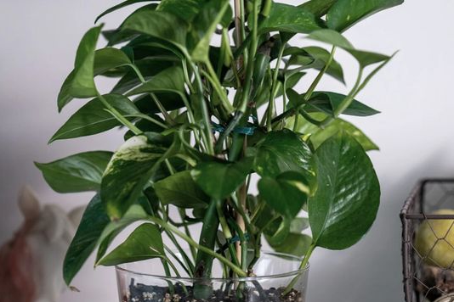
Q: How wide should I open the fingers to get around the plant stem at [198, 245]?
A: 4 mm
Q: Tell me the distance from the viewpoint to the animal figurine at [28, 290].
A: 1062 mm
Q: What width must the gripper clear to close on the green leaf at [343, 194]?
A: 46 mm
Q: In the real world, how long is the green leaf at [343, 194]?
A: 84 mm
